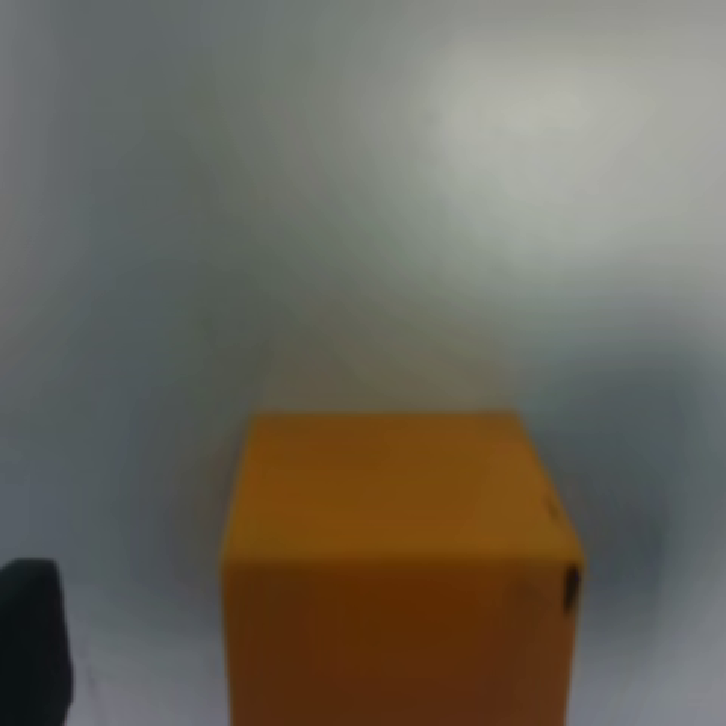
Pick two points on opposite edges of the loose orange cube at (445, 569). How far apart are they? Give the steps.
True size ≈ 4.3 cm
Opposite edges: (221, 569), (583, 569)
Apparent size = 583 - 221 = 362 px
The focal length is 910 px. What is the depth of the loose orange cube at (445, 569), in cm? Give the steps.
Depth = focal length * true size / apparent size = 910 * 4.3 / 362 = 10.8 cm
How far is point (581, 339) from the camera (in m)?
0.15
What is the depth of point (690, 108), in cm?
13.4
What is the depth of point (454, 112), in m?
0.13
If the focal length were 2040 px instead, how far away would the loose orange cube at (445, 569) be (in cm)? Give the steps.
Depth = focal length * true size / apparent size = 2040 * 4.3 / 362 = 24.2 cm
